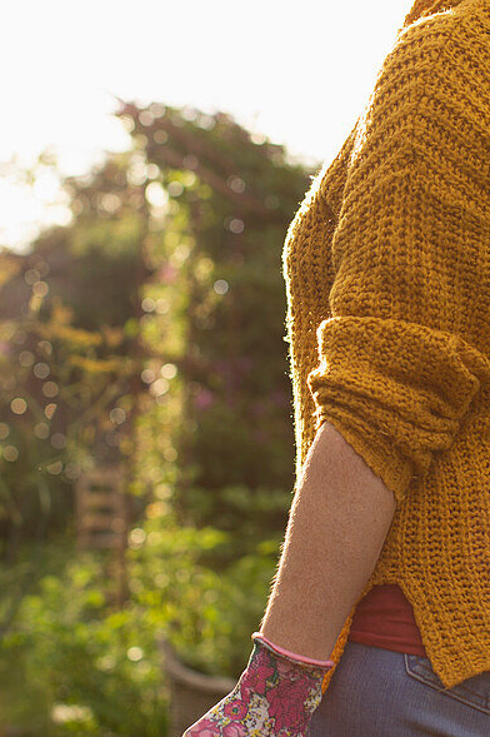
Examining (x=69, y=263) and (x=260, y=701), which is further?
(x=69, y=263)

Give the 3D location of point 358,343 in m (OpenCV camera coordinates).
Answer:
(0.11, -0.02, 1.03)

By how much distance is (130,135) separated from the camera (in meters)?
5.80

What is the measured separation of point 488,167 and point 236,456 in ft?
16.4

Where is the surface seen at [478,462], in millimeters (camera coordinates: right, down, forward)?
(229, 92, 1084)

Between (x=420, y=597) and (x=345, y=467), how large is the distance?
149mm

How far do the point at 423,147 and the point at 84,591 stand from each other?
5634 millimetres

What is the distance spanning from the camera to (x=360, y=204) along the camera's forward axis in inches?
41.9

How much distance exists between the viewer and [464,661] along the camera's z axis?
103cm

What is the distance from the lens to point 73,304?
8.96 m

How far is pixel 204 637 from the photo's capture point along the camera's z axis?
4949 mm

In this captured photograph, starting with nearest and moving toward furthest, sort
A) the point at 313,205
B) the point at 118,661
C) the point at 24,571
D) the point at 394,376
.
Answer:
the point at 394,376 → the point at 313,205 → the point at 24,571 → the point at 118,661

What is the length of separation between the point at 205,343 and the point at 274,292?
52 cm

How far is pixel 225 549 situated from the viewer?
5.75 metres

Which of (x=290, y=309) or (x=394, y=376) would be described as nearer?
(x=394, y=376)

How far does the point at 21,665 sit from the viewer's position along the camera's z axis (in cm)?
540

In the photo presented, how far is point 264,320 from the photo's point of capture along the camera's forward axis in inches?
242

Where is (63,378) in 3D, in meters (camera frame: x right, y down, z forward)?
(-0.68, 0.04, 4.22)

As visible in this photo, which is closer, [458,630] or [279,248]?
[458,630]

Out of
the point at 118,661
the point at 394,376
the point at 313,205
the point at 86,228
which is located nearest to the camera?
the point at 394,376

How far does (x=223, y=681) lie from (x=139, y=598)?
120 centimetres

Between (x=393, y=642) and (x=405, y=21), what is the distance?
676mm

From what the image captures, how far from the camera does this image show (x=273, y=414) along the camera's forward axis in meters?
6.03
